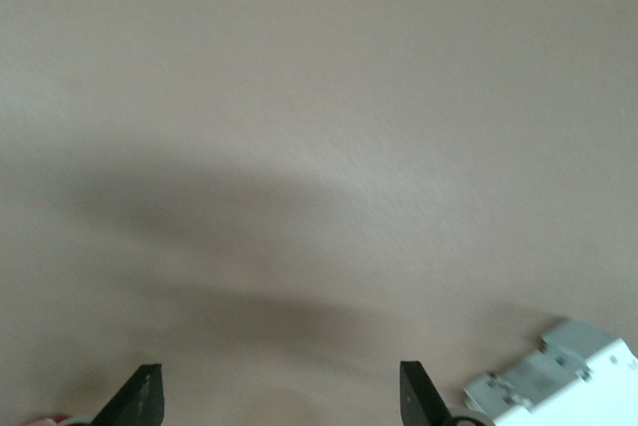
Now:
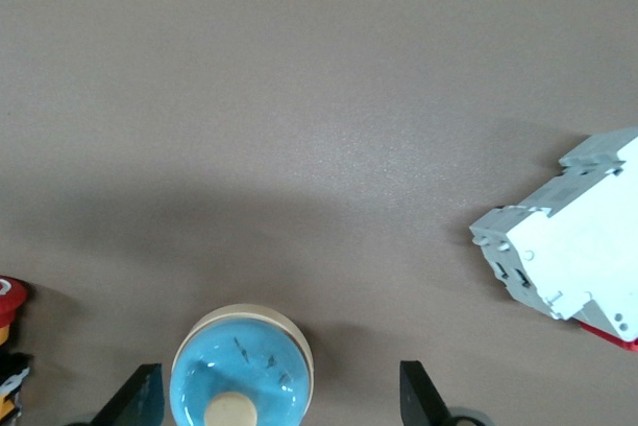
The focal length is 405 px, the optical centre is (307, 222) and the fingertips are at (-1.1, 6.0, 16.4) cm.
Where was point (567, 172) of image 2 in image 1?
[547, 351]
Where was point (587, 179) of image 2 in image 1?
[562, 372]
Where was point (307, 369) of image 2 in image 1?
out of view
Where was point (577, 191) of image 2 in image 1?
[553, 386]
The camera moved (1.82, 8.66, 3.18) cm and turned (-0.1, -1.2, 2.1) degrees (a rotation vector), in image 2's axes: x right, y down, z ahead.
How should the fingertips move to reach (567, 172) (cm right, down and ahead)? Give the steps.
Same point in image 1: (547, 351)
Lens distortion: small
Corrected for the turn = (547, 351) rotated by (0.1, 1.2, -2.1) degrees = (563, 343)
Parallax in y = 343 − 172 = 171 px
Pixels from centre = 343 − 222 = 121 px
Depth = (focal length × move down − pixels from centre × move ahead) ÷ parallax = (405 × 8.66 − 121 × 3.18) ÷ 171 = (3507.3 − 384.78) ÷ 171 = 3122.52 ÷ 171 = 18.3 cm
Right of the camera = (x − centre x) × depth ÷ focal length = (567 − 307) × 18.3 ÷ 405 = 11.7 cm
Down from the camera = (y − centre y) × depth ÷ focal length = (172 − 222) × 18.3 ÷ 405 = -2.3 cm
Offset = (right, down, depth) − fingertips = (11.7, -2.3, 18.3) − (-1.1, 6.0, 16.4) = (12.8, -8.3, 1.9) cm
Between the fingers? no
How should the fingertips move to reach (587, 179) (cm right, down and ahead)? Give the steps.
Same point in image 1: (562, 372)
Lens distortion: small
Corrected for the turn = (562, 372) rotated by (0.1, 1.2, -2.1) degrees = (579, 364)
Parallax in y = 364 − 179 = 185 px
Pixels from centre = 364 − 222 = 142 px
Depth = (focal length × move down − pixels from centre × move ahead) ÷ parallax = (405 × 8.66 − 142 × 3.18) ÷ 185 = (3507.3 − 451.56) ÷ 185 = 3055.74 ÷ 185 = 16.5 cm
Right of the camera ≈ 11.6 cm
Down from the camera ≈ -1.8 cm
Offset = (right, down, depth) − fingertips = (11.6, -1.8, 16.5) − (-1.1, 6.0, 16.4) = (12.7, -7.8, 0.1) cm
Between the fingers? no
